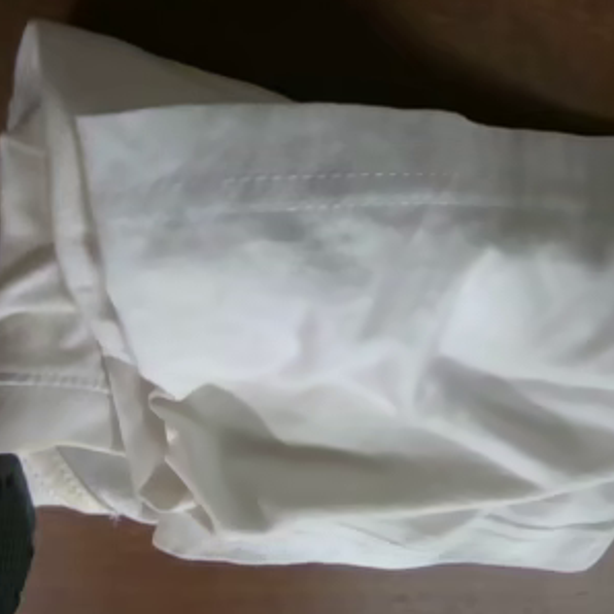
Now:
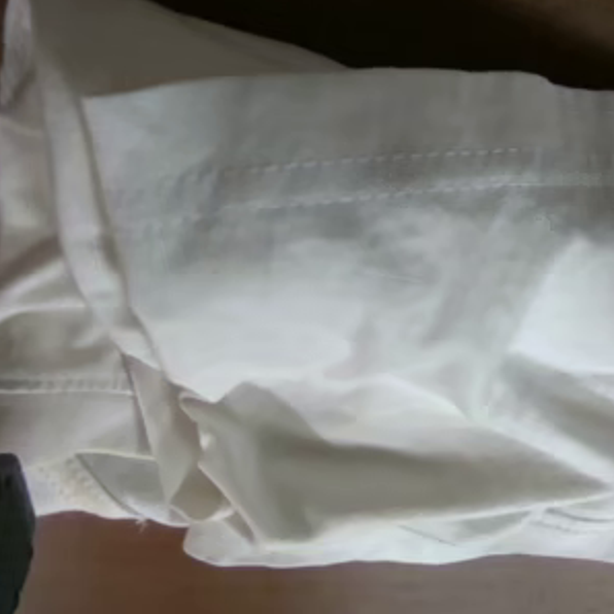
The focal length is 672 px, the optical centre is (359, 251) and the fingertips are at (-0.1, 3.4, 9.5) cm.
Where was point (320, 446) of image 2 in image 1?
[275, 445]
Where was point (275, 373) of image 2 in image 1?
[235, 374]
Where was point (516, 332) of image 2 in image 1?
[442, 335]
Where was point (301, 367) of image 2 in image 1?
[258, 368]
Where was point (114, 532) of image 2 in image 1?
[93, 529]
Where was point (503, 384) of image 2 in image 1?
[434, 384]
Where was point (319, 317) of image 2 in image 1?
[269, 313]
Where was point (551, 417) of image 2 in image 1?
[481, 418]
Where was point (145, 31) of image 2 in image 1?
[131, 70]
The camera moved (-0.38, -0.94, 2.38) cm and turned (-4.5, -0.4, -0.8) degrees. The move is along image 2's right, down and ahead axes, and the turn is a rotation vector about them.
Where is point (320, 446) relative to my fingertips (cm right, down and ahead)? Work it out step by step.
Match in image 1: (275, 445)
Lens distortion: small
With the camera's turn undone = (275, 445) rotated by (4.5, 0.4, 0.8) degrees = (279, 388)
Parallax in y = 388 - 446 = -58 px
Pixels from centre = 388 - 251 = 137 px
Depth = (focal length × move down - pixels from centre × move ahead) / parallax = (672 × (-0.94) - 137 × 2.38) / (-58) = (-631.68 - 326.06) / (-58) = -957.74 / (-58) = 16.5 cm
Right of the camera = (x - centre x) × depth / focal length = (320 - 359) × 16.5 / 672 = -1.0 cm
Down from the camera = (y - centre y) × depth / focal length = (446 - 251) × 16.5 / 672 = 4.8 cm
Offset = (right, down, depth) - fingertips = (-1.0, 4.8, 16.5) - (-0.1, 3.4, 9.5) = (-0.9, 1.4, 7.0) cm
Between the fingers? no
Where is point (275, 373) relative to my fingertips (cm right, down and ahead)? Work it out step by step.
Match in image 1: (235, 374)
Lens distortion: small
With the camera's turn undone = (235, 374) rotated by (4.5, 0.4, 0.8) degrees = (240, 318)
Parallax in y = 318 - 373 = -55 px
Pixels from centre = 318 - 251 = 67 px
Depth = (focal length × move down - pixels from centre × move ahead) / parallax = (672 × (-0.94) - 67 × 2.38) / (-55) = (-631.68 - 159.46) / (-55) = -791.14 / (-55) = 14.4 cm
Right of the camera = (x - centre x) × depth / focal length = (275 - 359) × 14.4 / 672 = -1.8 cm
Down from the camera = (y - centre y) × depth / focal length = (373 - 251) × 14.4 / 672 = 2.6 cm
Offset = (right, down, depth) - fingertips = (-1.8, 2.6, 14.4) - (-0.1, 3.4, 9.5) = (-1.7, -0.8, 4.9) cm
Between the fingers? no
